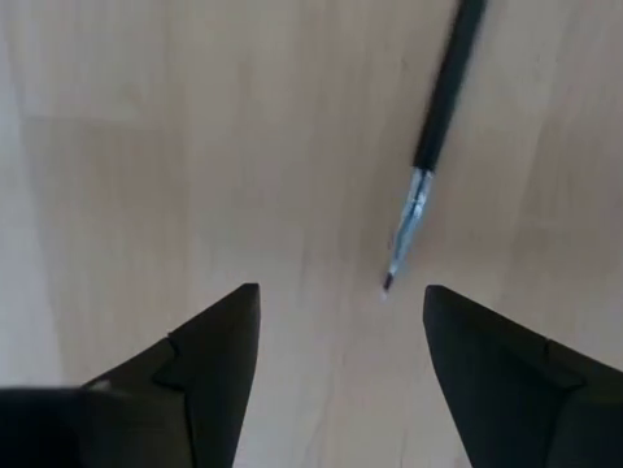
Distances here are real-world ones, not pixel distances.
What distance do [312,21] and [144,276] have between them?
0.09 m

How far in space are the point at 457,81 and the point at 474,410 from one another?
0.08m

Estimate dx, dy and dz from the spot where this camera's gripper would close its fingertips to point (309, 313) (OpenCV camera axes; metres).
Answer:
(-0.010, 0.007, 0.024)

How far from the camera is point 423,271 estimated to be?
0.12 meters

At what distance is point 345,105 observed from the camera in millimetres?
111

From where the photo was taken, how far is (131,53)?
110mm

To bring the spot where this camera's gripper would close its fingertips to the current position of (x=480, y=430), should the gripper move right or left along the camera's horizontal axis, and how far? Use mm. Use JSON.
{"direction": "right", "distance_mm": 23}

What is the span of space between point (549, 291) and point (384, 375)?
0.06m

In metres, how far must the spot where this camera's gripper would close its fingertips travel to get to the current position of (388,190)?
0.03

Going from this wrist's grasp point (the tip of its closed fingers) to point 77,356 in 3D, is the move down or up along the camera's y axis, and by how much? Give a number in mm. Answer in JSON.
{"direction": "down", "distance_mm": 25}

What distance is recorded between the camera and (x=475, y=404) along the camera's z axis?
0.08 metres

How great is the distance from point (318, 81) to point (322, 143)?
0.63 inches

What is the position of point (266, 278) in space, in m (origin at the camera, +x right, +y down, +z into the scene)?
(-0.014, 0.014, 0.130)

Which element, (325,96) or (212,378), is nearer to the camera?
(212,378)

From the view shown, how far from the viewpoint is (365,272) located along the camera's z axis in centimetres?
12.7

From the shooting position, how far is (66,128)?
0.389 feet

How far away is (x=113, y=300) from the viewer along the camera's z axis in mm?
137

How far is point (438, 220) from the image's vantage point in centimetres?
11.9

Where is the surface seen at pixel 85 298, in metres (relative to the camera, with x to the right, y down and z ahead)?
(-0.075, 0.021, 0.138)

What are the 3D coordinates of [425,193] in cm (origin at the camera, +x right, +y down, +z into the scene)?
(3.1, -1.1, 11.7)

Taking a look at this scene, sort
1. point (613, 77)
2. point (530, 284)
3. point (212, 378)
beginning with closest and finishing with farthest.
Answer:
point (212, 378) < point (613, 77) < point (530, 284)

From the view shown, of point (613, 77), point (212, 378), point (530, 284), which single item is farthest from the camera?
point (530, 284)

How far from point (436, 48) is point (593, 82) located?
1.57 inches

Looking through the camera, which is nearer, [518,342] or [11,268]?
[518,342]

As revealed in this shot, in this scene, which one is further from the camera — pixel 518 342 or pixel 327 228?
pixel 327 228

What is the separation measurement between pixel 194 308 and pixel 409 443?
0.09 m

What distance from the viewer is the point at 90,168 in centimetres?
12.2
